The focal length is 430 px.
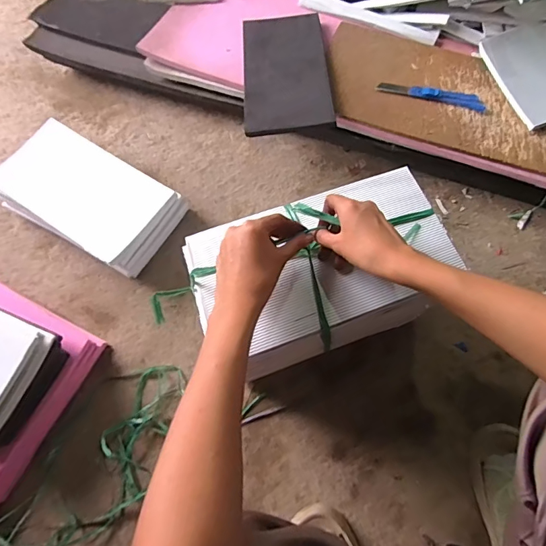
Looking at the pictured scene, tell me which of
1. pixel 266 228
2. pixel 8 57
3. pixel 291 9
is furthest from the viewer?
pixel 8 57

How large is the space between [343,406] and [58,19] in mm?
927

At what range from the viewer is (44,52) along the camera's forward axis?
2.856 ft

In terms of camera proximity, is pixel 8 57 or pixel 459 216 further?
pixel 8 57

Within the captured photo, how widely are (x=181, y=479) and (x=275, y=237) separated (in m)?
0.251

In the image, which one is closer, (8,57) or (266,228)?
(266,228)

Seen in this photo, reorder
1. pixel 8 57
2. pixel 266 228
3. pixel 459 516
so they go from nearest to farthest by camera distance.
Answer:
pixel 266 228 → pixel 459 516 → pixel 8 57

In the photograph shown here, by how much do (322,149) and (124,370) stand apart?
0.509m

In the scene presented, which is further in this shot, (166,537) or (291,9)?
(291,9)

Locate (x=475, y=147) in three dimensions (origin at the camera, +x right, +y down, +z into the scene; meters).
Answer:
(0.343, -0.213, 0.672)

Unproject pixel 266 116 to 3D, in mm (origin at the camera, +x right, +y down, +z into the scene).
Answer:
(-9, -266, 706)

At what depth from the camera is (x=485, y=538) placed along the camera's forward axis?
583 millimetres

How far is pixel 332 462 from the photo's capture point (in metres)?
0.639

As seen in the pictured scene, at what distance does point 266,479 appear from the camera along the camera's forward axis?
0.645m

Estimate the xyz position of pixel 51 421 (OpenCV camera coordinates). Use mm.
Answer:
(-308, 205, 678)

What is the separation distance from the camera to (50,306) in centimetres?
75.7

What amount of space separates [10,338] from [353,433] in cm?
48.5

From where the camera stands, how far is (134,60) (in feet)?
2.739

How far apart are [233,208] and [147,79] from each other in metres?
0.312

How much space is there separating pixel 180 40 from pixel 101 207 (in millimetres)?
361

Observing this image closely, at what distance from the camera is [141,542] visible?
0.270 m

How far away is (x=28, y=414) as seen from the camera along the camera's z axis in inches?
25.70

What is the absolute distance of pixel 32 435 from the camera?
66.3 cm
